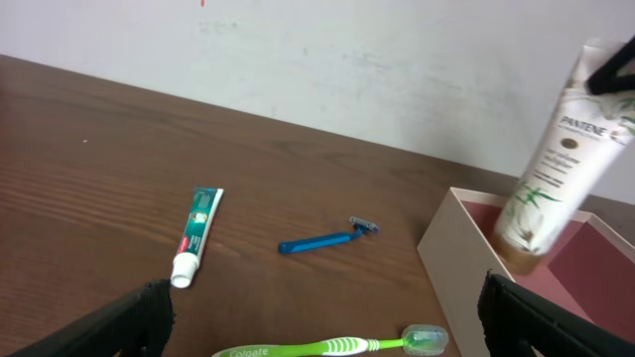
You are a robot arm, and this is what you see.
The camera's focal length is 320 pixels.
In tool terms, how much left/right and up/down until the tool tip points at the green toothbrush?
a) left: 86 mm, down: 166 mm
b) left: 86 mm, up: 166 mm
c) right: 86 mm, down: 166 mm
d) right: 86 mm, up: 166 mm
c
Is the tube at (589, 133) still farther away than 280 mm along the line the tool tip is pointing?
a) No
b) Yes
a
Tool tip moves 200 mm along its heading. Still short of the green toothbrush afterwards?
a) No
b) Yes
a
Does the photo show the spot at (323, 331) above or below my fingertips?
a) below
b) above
a
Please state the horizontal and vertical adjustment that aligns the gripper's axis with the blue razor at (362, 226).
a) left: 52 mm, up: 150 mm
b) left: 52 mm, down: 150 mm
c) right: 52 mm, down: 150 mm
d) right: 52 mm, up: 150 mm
c
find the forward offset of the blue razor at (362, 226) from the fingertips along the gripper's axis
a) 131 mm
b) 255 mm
b
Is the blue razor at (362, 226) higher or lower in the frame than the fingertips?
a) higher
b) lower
a
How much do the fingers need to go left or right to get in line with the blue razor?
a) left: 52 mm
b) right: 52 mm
b
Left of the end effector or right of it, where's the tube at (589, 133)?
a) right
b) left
a
